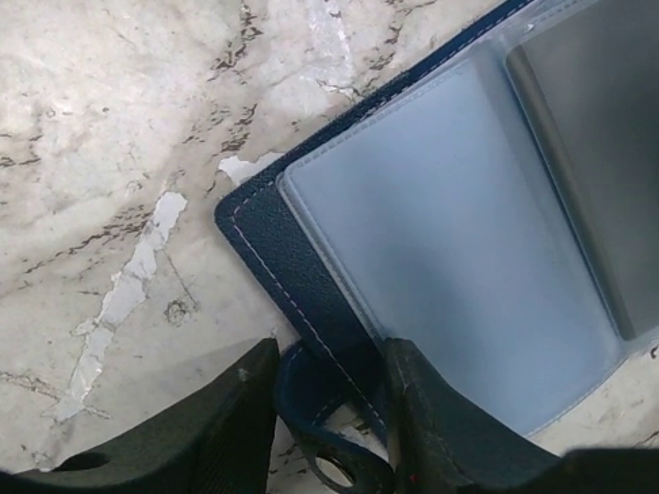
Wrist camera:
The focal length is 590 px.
<question>Based on this photo, what's the distance between the surface at (238, 467) and the surface at (98, 191) in cm? Roughly is fine. Format: JSON</question>
<answer>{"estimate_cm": 8}</answer>
<question>Check: the surface at (351, 167) nearer than 10 centimetres to camera? Format: JSON</question>
<answer>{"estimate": false}</answer>
<question>How far does the camera sit from the surface at (238, 467) in cm? Roughly is fine. Format: JSON</question>
<answer>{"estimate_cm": 9}</answer>
